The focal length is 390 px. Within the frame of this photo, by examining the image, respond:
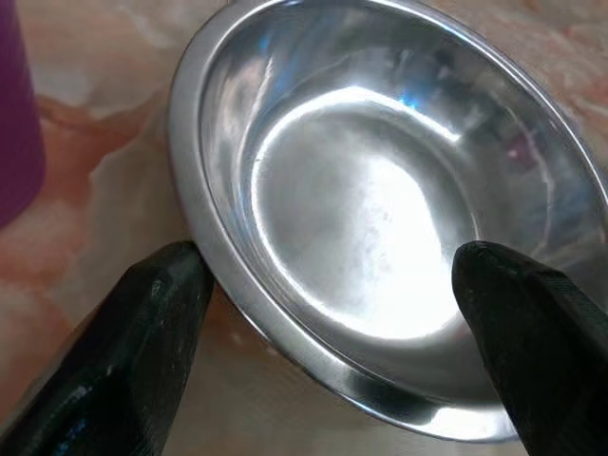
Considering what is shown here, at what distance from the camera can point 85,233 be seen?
0.412 ft

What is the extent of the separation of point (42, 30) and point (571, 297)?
0.665ft

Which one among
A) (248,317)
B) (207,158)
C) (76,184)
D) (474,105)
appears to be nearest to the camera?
(248,317)

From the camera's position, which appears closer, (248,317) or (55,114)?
(248,317)

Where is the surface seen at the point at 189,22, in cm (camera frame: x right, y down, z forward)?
(-5.8, -10.1, 18.7)

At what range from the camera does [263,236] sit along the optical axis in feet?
0.465

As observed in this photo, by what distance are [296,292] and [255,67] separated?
8.2cm

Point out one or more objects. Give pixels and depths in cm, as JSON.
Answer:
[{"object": "bowl", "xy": [380, 218], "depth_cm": 16.7}]

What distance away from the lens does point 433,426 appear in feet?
0.307

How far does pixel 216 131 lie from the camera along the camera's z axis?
12.4 centimetres

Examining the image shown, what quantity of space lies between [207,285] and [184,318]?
0.014 meters

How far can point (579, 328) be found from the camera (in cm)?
6.1

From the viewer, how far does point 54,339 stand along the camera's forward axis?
110 millimetres

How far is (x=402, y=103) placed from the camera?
18.5cm

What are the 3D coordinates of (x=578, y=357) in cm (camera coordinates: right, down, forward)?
(4.3, 2.0, 6.0)

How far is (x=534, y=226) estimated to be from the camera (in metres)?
0.172

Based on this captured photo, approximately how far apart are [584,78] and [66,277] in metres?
0.382

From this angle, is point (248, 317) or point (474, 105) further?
point (474, 105)
